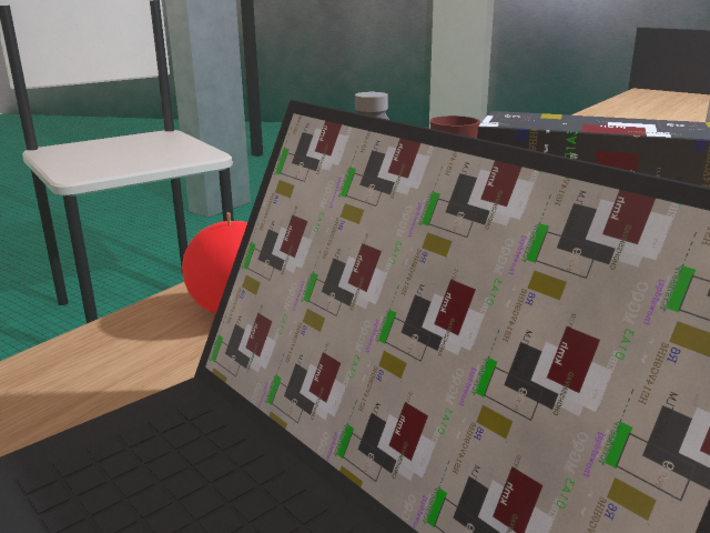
* **distance from camera to the point at <49, 483>:** 14.4 inches
* **farther object (the point at <653, 498> | the point at <104, 485>):** The point at <104, 485>
* **the point at <453, 430> z distance from camera:** 12.6 inches
* **the point at <121, 301> farther than the point at <408, 214> by:** 65.7 inches
* **viewer distance to the point at <58, 532>:** 13.2 inches
